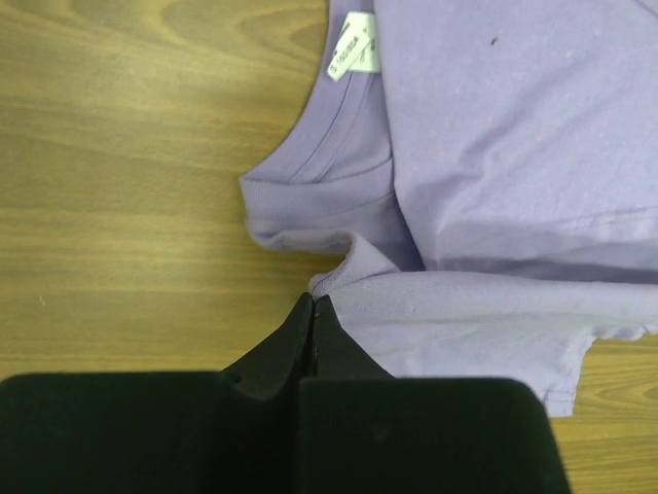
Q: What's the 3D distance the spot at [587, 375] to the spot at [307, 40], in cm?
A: About 30 cm.
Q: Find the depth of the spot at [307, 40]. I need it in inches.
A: About 7 in.
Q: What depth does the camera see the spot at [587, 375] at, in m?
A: About 0.30 m.
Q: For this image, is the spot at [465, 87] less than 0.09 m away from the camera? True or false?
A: False.
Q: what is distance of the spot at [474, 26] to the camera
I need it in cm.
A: About 20 cm.
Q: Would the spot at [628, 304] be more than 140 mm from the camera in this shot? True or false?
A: True.
